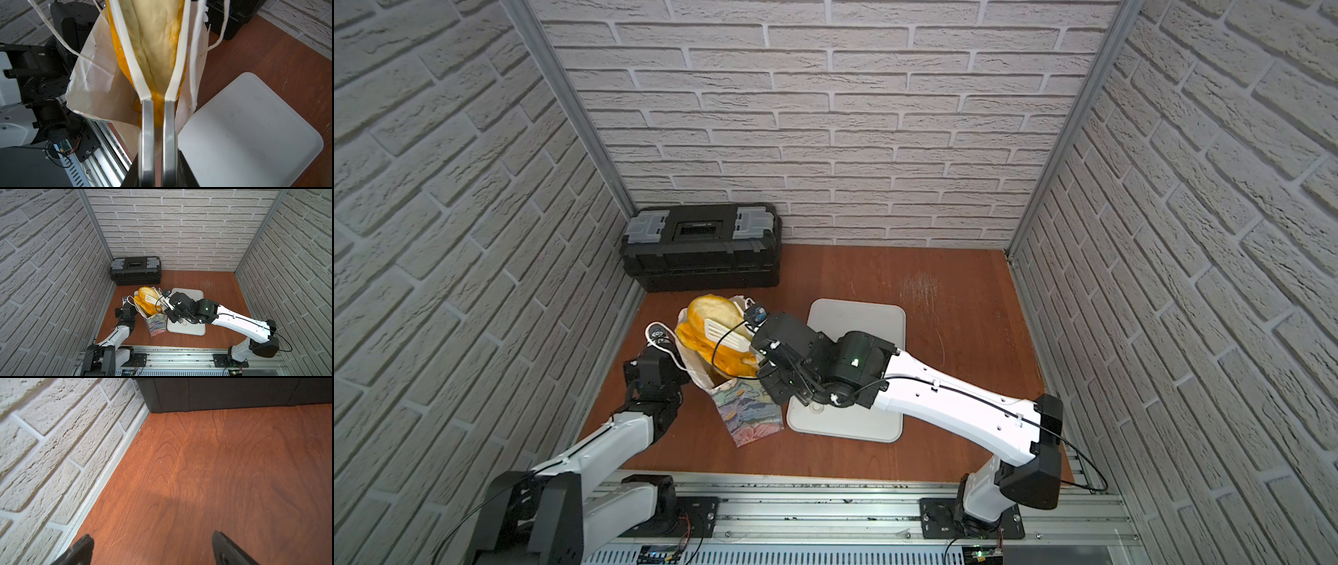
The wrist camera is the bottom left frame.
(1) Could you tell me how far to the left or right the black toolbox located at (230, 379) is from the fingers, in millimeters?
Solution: right 132
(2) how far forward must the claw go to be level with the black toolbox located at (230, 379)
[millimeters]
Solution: 196
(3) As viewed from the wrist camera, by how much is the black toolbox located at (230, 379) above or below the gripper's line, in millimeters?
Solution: up 114
